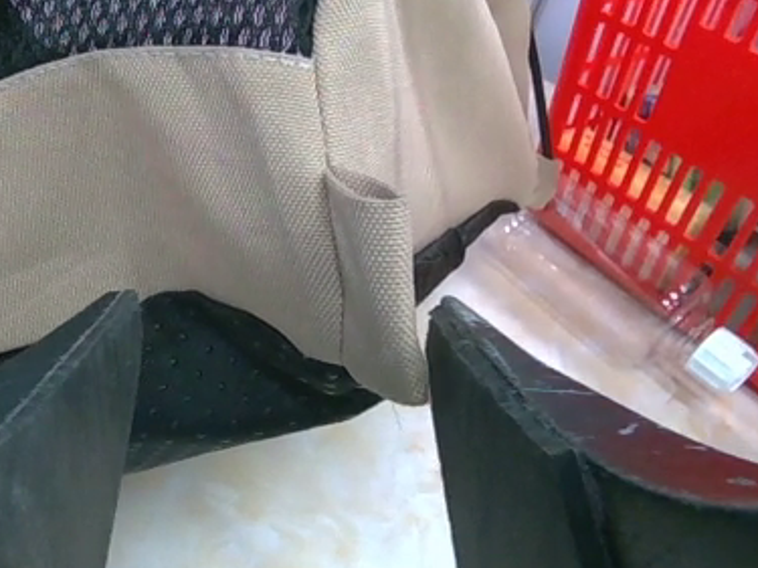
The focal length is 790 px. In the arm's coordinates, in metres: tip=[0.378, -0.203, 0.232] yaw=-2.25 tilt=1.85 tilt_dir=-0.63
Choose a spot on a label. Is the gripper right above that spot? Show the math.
Label: pixel (722, 360)
Where the gripper would land: below the image
Offset right in the image ≈ 0.284 m
Offset up in the image ≈ 0.214 m
Image right, in the arm's axes = (cos(yaw), sin(yaw)) = (cos(-2.25), sin(-2.25)) = (-0.628, -0.778)
Image up, in the arm's axes = (-sin(yaw), cos(yaw)) = (0.778, -0.628)
Move = offset right * image right + offset up * image up = 0.284 * (-0.628, -0.778) + 0.214 * (0.778, -0.628) = (-0.012, -0.355) m
Target = tip + move = (0.378, -0.203) + (-0.012, -0.355) = (0.366, -0.558) m
Length of the move = sqrt((-0.012)^2 + (-0.355)^2) = 0.355 m
Lined up (within 0.02 m)? 0.355 >= 0.02, so no
